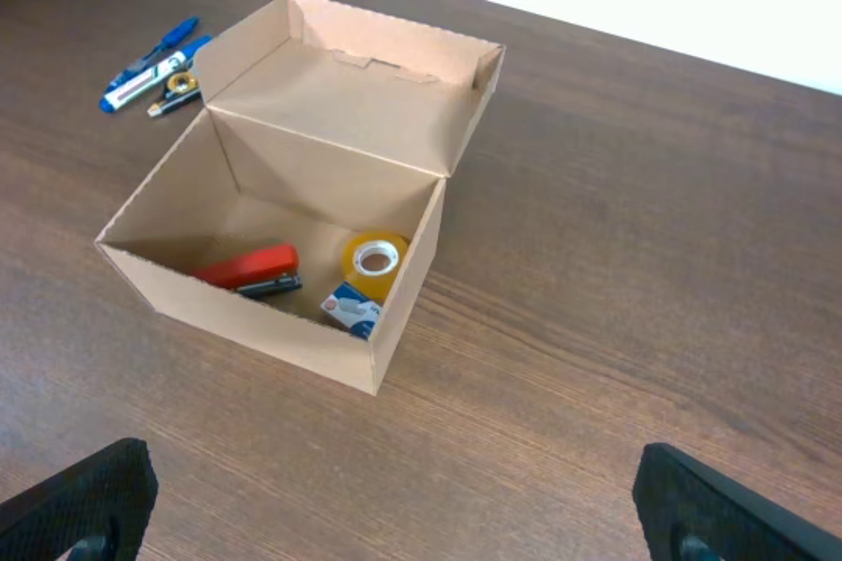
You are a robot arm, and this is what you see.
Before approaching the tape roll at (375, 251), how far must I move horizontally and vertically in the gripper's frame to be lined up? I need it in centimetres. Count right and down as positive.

-2.0, 8.2

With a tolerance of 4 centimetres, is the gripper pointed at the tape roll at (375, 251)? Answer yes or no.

No.

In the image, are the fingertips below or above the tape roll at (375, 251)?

Below.

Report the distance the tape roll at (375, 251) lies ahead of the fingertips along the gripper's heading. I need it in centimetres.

31.8

